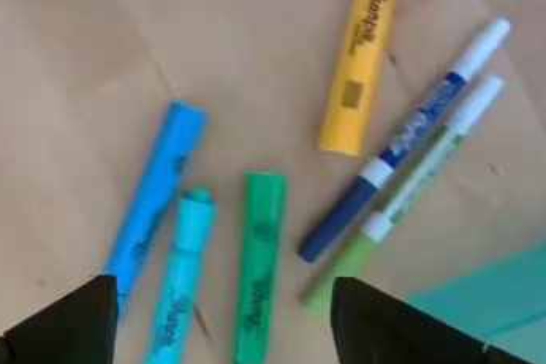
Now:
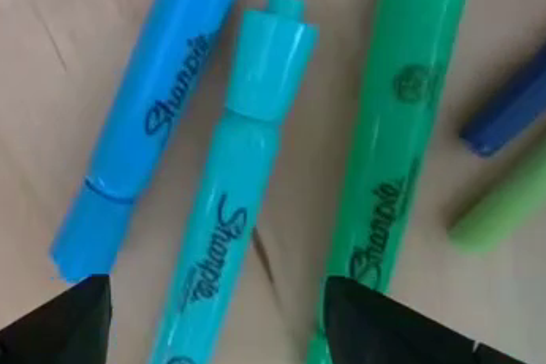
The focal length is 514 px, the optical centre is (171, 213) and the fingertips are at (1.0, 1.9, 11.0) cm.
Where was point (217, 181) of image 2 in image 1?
[171, 282]
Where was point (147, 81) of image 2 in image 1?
[132, 232]
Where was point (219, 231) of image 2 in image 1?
[172, 308]
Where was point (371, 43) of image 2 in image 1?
[244, 210]
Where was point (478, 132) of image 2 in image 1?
[305, 251]
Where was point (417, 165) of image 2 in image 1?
[271, 270]
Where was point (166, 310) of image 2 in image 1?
[146, 355]
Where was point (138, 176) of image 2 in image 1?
[128, 281]
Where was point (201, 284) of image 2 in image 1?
[164, 338]
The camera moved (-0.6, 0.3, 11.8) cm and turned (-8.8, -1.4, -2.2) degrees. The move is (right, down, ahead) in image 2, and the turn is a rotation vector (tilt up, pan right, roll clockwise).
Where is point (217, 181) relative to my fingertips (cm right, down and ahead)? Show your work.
In image 1: (171, 282)
Lens distortion: small
With the camera's turn undone = (171, 282) rotated by (8.8, 1.4, 2.2) degrees = (182, 203)
Parallax in x = 182 - 217 = -35 px
Pixels from centre = 182 - 171 = 11 px
Depth = (focal length * move right - pixels from centre * move ahead) / parallax = (514 * (-0.6) - 11 * 11.8) / (-35) = (-308.4 - 129.8) / (-35) = -438.2 / (-35) = 12.5 cm
Right of the camera = (x - centre x) * depth / focal length = (217 - 171) * 12.5 / 514 = 1.1 cm
Down from the camera = (y - centre y) * depth / focal length = (181 - 213) * 12.5 / 514 = -0.8 cm
From the fingertips = (right, down, depth) - fingertips = (1.1, -0.8, 12.5) - (1.0, 1.9, 11.0) = (0.1, -2.7, 1.5) cm
Between the fingers? no
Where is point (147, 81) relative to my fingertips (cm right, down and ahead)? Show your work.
In image 1: (132, 232)
Lens distortion: small
With the camera's turn undone = (132, 232) rotated by (8.8, 1.4, 2.2) degrees = (145, 152)
Parallax in y = 152 - 81 = 71 px
Pixels from centre = 152 - 213 = -61 px
Depth = (focal length * move down - pixels from centre * move ahead) / parallax = (514 * 0.3 - (-61) * 11.8) / 71 = (154.2 - (-719.8)) / 71 = 874 / 71 = 12.3 cm
Right of the camera = (x - centre x) * depth / focal length = (147 - 171) * 12.3 / 514 = -0.6 cm
Down from the camera = (y - centre y) * depth / focal length = (81 - 213) * 12.3 / 514 = -3.2 cm
From the fingertips = (right, down, depth) - fingertips = (-0.6, -3.2, 12.3) - (1.0, 1.9, 11.0) = (-1.6, -5.1, 1.3) cm
Between the fingers? no
